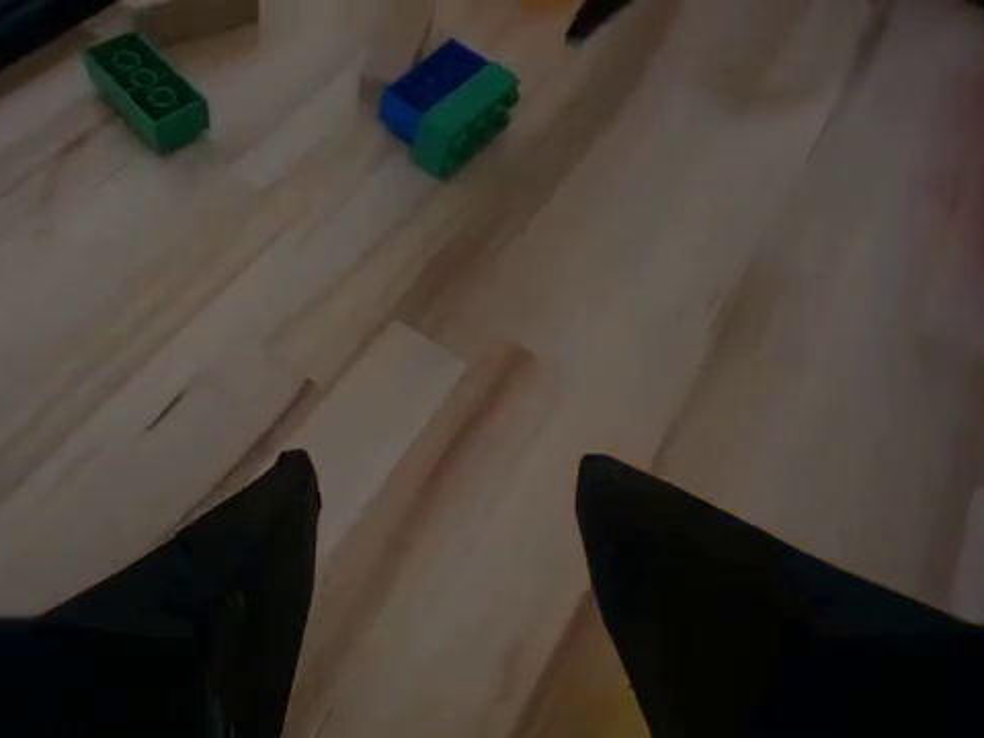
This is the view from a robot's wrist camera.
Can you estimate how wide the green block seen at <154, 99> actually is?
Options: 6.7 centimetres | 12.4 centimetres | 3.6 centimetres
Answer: 3.6 centimetres
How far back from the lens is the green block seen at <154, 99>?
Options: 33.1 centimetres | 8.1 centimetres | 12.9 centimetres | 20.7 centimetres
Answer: 33.1 centimetres
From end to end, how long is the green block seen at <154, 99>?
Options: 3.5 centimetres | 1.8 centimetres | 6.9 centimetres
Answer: 6.9 centimetres
